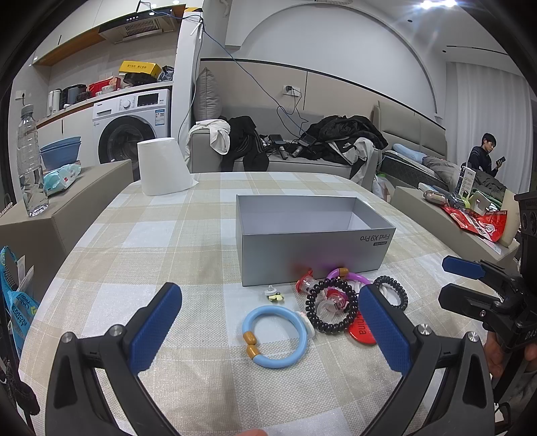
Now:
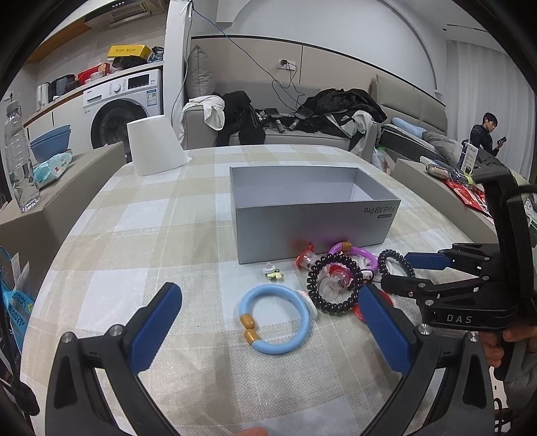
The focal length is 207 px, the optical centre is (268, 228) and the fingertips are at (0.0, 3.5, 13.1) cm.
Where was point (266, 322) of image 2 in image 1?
[266, 340]
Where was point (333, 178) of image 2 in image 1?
[333, 207]
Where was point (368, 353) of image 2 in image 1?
[361, 369]
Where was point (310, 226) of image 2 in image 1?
[310, 253]
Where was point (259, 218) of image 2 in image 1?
[263, 244]
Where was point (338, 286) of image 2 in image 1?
[335, 309]
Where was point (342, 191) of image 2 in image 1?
[341, 220]
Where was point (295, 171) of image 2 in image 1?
[297, 201]
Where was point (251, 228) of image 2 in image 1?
[255, 253]
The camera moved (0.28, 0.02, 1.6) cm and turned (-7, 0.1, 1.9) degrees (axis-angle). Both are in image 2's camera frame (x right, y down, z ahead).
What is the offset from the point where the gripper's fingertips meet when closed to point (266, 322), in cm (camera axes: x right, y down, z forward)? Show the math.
Match in image 1: (266, 340)
Lens distortion: too large to triangulate
Estimated depth ≈ 14.9 cm
Right of the camera ≈ -0.2 cm
Down from the camera ≈ 7.3 cm
Offset = (right, down, depth) − fingertips = (-0.2, 7.3, 14.9) − (0.0, 3.5, 13.1) = (-0.2, 3.8, 1.8) cm
Would the fingertips close on that exact spot? no
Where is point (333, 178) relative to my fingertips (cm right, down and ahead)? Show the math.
Match in image 1: (333, 207)
Lens distortion: small
Corrected for the turn = (333, 207) rotated by (7, -0.1, -1.9) degrees = (333, 179)
Disparity in y = 179 − 178 = 1 px, too small to triangulate
Estimated depth ≈ 27.5 cm
Right of the camera ≈ 9.1 cm
Down from the camera ≈ -7.0 cm
Offset = (right, down, depth) − fingertips = (9.1, -7.0, 27.5) − (0.0, 3.5, 13.1) = (9.1, -10.5, 14.4) cm
Would the fingertips close on that exact spot? no
